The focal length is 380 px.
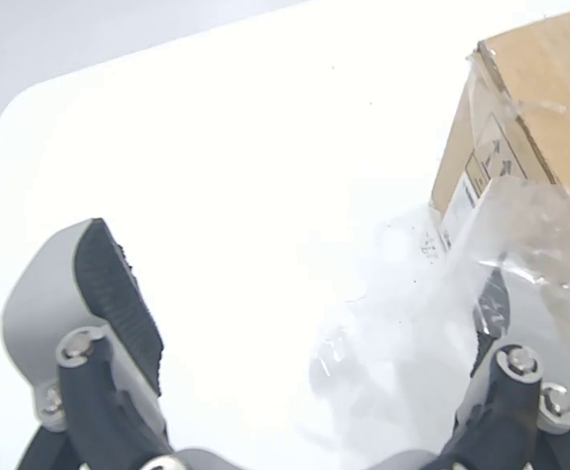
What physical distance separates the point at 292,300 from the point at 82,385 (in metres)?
0.224

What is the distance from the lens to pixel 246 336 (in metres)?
0.293

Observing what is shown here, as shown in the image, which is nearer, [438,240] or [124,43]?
[438,240]

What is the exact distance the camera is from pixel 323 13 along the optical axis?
37.6 centimetres

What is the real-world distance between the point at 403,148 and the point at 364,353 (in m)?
0.169

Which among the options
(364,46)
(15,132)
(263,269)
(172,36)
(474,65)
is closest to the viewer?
(474,65)

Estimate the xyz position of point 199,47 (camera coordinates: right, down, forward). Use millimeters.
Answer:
(-90, -196, 397)

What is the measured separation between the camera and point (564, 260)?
10.7cm

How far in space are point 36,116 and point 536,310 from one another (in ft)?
1.606

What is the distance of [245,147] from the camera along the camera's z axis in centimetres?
34.6

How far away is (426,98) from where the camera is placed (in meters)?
0.323

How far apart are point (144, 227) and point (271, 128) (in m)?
0.144

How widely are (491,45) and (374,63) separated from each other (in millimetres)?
221

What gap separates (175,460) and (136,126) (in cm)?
37.2

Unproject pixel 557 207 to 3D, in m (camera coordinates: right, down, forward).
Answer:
(0.086, -0.009, 0.113)

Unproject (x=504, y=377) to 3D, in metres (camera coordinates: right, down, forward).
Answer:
(0.048, 0.031, 0.080)

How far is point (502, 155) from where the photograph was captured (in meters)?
0.147

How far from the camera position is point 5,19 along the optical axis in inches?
58.62

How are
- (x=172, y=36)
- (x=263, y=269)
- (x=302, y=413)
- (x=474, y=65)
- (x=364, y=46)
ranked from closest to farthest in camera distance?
1. (x=474, y=65)
2. (x=302, y=413)
3. (x=263, y=269)
4. (x=364, y=46)
5. (x=172, y=36)

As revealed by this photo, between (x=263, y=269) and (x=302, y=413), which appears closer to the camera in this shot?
(x=302, y=413)

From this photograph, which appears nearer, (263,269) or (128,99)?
(263,269)

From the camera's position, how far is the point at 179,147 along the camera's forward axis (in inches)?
14.24

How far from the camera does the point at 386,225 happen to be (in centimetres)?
29.6
